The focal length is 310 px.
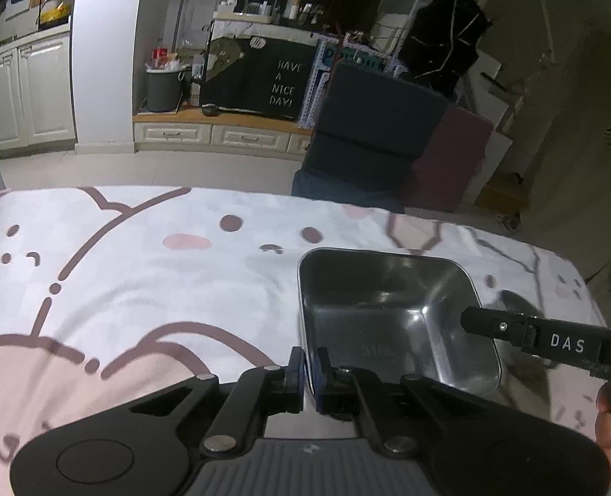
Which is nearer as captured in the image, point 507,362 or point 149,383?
point 149,383

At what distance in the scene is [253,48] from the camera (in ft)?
4.729

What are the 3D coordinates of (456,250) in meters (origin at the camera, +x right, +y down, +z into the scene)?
(0.210, 0.000, 0.392)

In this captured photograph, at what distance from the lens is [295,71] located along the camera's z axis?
5.100 ft

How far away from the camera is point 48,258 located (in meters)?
0.226

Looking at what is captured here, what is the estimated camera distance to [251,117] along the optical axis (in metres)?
1.738

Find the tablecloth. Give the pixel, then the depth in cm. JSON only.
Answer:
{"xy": [147, 271], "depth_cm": 25.0}

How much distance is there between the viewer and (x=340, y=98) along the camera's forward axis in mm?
845

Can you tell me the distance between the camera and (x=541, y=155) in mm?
2236

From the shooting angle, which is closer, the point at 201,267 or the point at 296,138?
the point at 201,267

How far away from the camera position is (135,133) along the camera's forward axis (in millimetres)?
1600

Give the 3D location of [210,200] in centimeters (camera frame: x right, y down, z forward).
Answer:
(-10.7, -5.6, 33.5)

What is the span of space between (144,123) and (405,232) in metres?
1.785

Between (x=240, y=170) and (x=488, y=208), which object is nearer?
(x=240, y=170)

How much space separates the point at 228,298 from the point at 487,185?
8.575ft

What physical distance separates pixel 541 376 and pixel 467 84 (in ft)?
6.294

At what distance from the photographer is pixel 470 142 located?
168.9cm

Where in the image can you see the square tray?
[393, 320]

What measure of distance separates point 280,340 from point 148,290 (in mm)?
121
